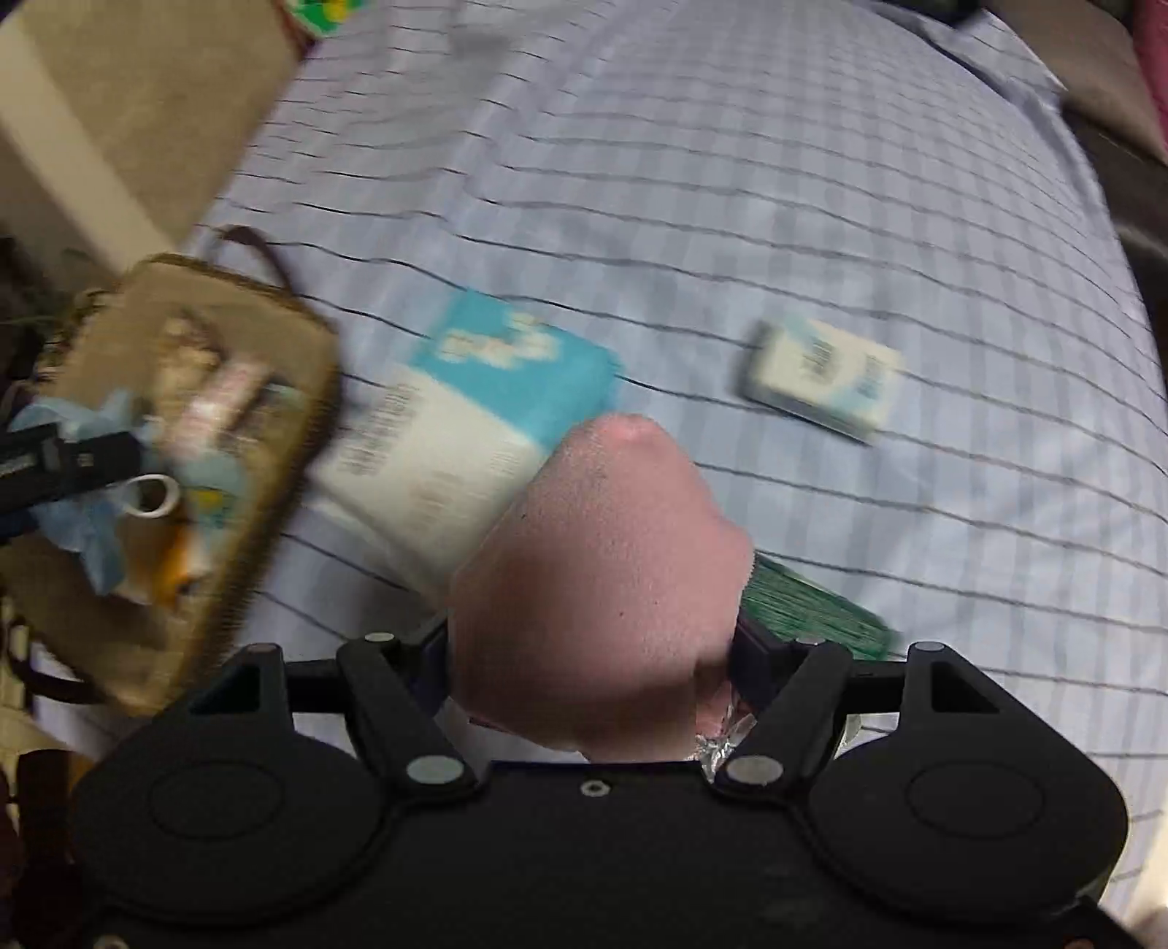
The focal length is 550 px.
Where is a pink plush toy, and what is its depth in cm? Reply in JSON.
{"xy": [593, 611], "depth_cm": 11.1}
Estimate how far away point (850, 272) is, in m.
0.308
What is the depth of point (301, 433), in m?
0.235
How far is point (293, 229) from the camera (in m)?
0.342
